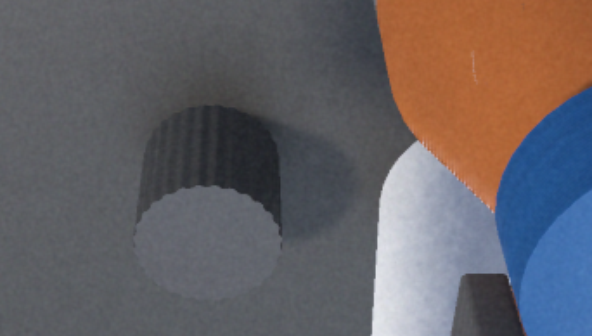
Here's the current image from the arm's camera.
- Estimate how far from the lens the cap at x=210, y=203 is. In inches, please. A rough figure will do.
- Around 9 inches
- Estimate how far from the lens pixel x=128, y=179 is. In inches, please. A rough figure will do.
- Around 11 inches
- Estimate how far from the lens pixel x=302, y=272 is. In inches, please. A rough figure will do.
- Around 11 inches
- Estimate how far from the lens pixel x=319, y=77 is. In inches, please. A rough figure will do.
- Around 10 inches
